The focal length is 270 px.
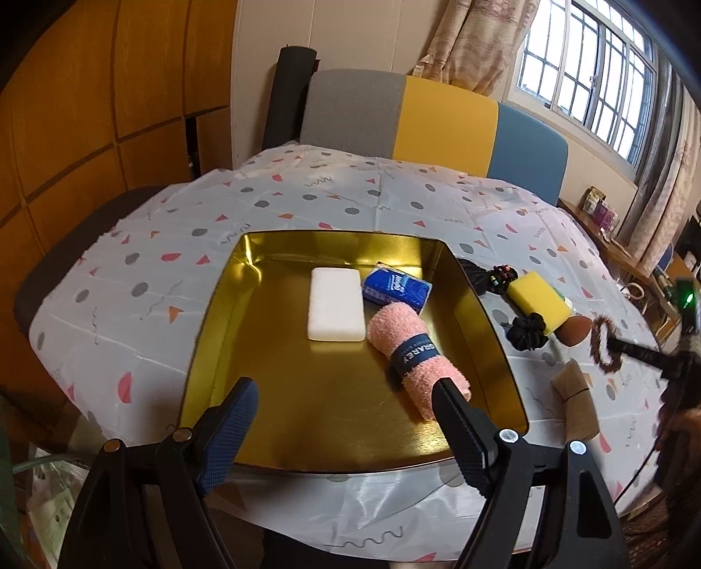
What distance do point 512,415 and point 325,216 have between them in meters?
0.43

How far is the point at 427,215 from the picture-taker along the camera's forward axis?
0.54 meters

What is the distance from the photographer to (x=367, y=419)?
0.742ft

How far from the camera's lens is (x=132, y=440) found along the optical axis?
176mm

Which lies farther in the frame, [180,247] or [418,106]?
[418,106]

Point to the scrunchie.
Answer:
(605, 346)

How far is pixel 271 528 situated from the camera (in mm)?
160

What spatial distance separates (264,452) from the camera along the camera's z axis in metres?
0.20

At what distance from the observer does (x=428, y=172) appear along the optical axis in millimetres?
852

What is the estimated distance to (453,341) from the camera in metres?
0.30

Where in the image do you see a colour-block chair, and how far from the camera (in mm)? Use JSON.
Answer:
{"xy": [438, 122], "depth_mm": 803}

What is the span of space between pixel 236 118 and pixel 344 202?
1.19m

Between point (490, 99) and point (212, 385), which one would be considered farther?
point (490, 99)

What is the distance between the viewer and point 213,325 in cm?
24.0

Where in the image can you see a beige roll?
(576, 403)

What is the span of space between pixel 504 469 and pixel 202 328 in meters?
0.24

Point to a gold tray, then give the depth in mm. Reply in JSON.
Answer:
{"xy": [210, 333], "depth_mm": 233}

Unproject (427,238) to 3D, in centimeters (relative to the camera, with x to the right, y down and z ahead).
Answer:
(11.4, -9.2, 35.1)

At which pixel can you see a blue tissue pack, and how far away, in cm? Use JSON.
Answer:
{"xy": [397, 289], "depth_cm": 30.0}

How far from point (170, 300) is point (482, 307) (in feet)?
1.25

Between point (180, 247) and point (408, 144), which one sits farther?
point (408, 144)

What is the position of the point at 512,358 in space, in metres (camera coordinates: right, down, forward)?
(0.215, 0.068, 0.291)

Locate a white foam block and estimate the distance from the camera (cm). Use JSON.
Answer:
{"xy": [335, 310], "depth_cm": 28.1}
